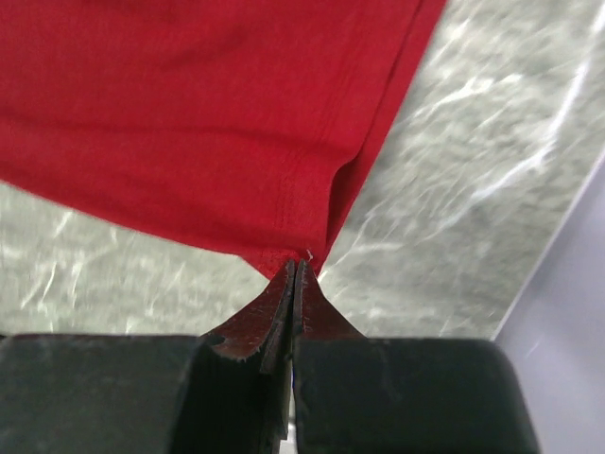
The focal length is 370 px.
- Tell which is farther away: the spot at pixel (15, 70) or the spot at pixel (17, 198).
- The spot at pixel (17, 198).
- What is the depth value of the spot at pixel (161, 116) (inches)?
- 7.4 in.
- Range to the spot at pixel (11, 305) (inches)?
- 9.0 in.
- Of the spot at pixel (164, 272) and the spot at pixel (18, 376), which is a longer way from the camera?
- The spot at pixel (164, 272).
- I'd like the distance from the camera to the spot at pixel (293, 153). (Unit: inches)
- 7.4 in.
